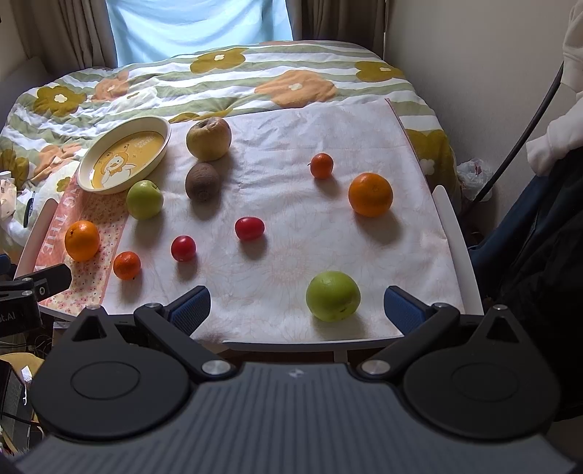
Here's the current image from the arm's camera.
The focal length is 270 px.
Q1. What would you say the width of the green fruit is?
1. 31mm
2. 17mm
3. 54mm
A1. 3

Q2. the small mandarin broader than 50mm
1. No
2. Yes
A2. 1

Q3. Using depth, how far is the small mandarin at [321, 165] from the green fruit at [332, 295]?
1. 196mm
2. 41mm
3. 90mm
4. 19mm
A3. 1

